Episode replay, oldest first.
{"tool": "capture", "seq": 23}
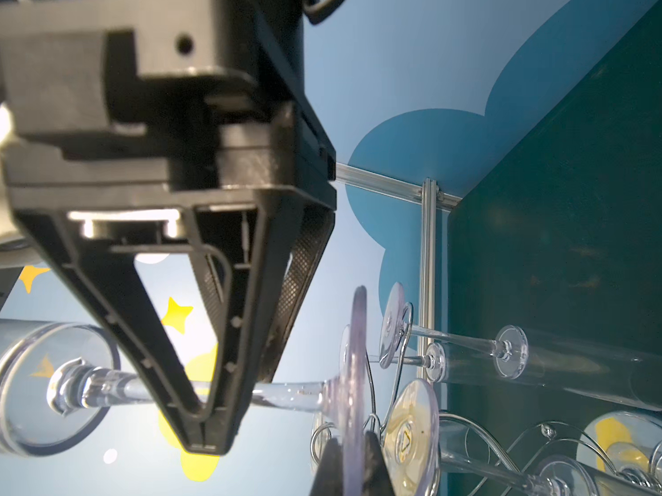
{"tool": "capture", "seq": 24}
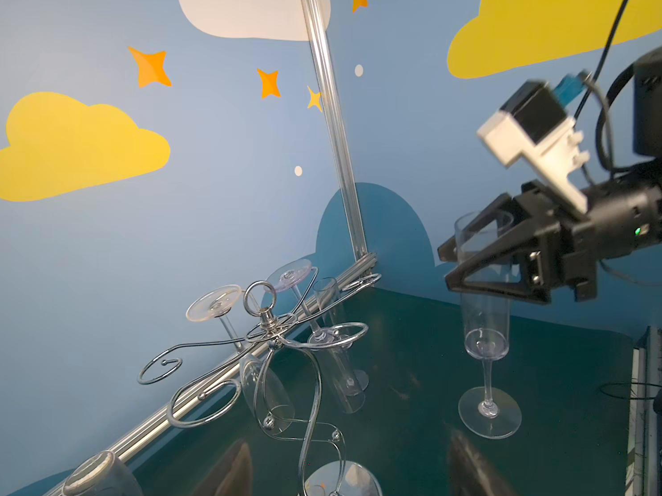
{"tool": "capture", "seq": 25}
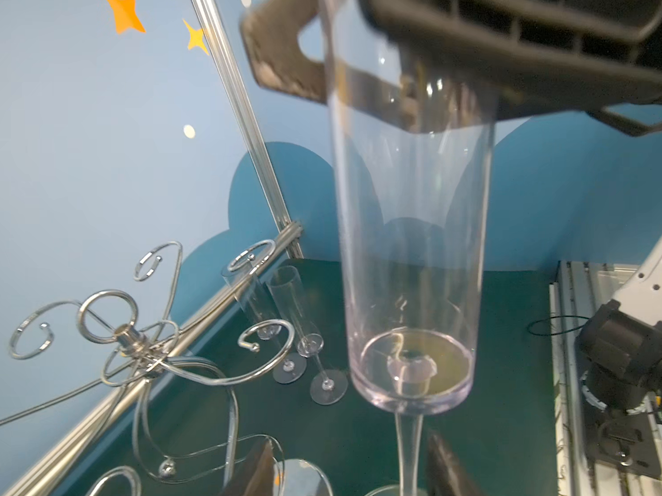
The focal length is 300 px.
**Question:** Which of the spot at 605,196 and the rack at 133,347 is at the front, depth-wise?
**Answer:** The rack at 133,347 is closer to the camera.

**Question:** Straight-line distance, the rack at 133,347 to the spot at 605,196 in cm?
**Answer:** Looks like 75 centimetres.

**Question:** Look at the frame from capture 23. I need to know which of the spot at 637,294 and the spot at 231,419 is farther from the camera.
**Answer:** The spot at 637,294 sits farther back.

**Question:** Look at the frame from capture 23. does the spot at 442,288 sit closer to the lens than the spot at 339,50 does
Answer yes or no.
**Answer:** no

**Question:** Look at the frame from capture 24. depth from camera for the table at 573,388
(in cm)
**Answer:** About 50 centimetres from the camera.

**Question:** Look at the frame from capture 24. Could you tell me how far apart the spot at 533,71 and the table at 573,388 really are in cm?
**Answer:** I'd say 55 centimetres.

